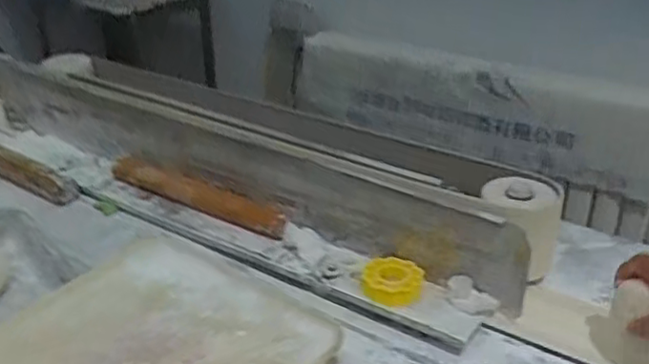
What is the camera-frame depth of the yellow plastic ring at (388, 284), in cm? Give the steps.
Edge pixels: (360, 280), (424, 280)
Actual span parallel to the image plane ≈ 6.7 cm
Span in the image = 424 − 360 = 64 px
Focal length ≈ 650 px
Depth = focal length × actual span / span in the image = 650 × 6.7 / 64 = 68.0 cm
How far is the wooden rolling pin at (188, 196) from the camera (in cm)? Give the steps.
Edge pixels: (115, 162), (284, 227)
Actual span parallel to the image plane ≈ 23.7 cm
Span in the image = √((284 − 115)² + (227 − 162)²) = 181 px
Depth = focal length × actual span / span in the image = 650 × 23.7 / 181 = 85.1 cm
